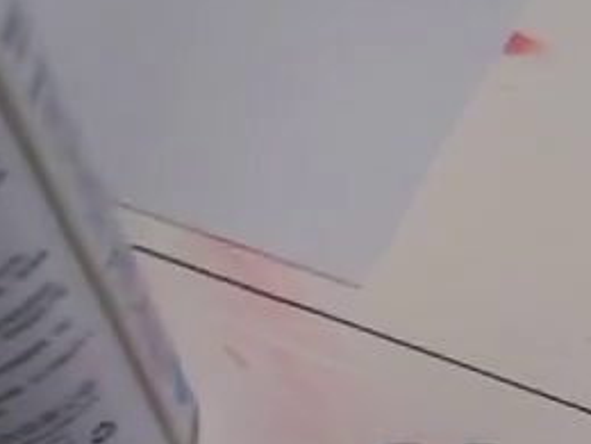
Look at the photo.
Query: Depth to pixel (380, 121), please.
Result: Around 314 mm
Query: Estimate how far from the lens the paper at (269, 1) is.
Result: Around 351 mm
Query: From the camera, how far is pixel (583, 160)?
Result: Around 298 mm
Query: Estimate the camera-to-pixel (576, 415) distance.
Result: Around 252 mm
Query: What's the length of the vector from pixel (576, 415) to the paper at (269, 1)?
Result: Around 166 mm
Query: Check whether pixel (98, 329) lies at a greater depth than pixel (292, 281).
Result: No
